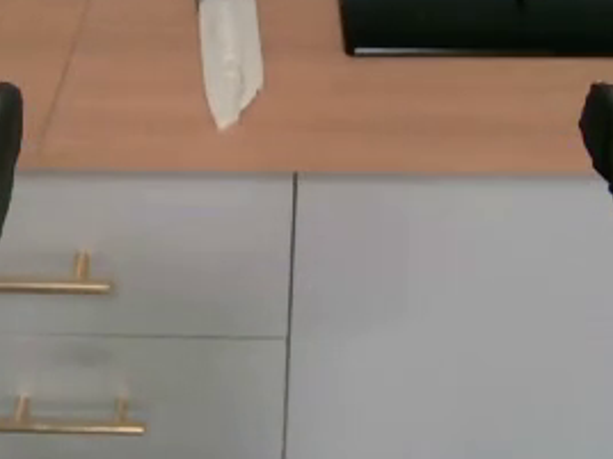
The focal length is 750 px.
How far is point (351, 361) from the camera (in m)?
0.655
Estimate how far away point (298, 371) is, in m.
0.670
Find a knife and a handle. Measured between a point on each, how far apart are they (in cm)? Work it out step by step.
Knife: pixel (234, 65), depth ≈ 49.3 cm
Handle: pixel (81, 284), depth ≈ 54.1 cm
Difference in the image plane ≈ 19.1 cm
Depth difference = 54.1 - 49.3 = 4.8 cm
Distance = √(difference in the image plane² + depth difference²) = √(19.1² + 4.8²) = 19.7 cm
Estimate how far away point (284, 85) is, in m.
0.493
